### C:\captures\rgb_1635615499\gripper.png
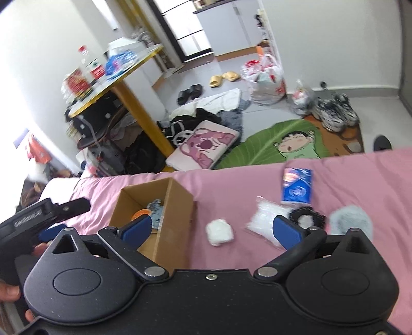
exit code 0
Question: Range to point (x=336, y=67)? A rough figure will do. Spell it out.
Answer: eight hundred forty-five millimetres

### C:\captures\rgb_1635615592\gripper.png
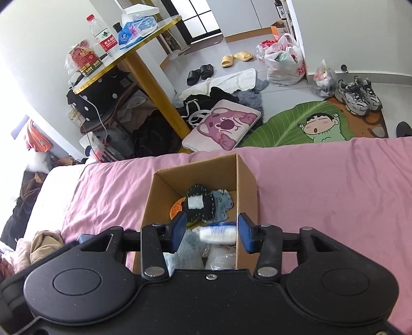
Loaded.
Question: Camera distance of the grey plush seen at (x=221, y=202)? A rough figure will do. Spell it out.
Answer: three hundred three millimetres

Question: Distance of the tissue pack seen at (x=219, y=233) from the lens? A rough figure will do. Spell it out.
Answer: two hundred forty-six millimetres

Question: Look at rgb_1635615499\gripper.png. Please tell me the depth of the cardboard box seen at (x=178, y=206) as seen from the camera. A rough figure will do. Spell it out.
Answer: three hundred twenty-eight millimetres

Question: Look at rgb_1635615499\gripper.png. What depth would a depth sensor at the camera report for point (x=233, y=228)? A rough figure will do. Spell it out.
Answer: three hundred twenty-nine millimetres

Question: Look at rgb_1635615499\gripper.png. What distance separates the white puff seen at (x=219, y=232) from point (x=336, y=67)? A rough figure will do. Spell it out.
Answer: one thousand one hundred fifty-four millimetres

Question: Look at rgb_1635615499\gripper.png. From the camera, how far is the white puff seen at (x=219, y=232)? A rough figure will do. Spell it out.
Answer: three hundred eleven millimetres

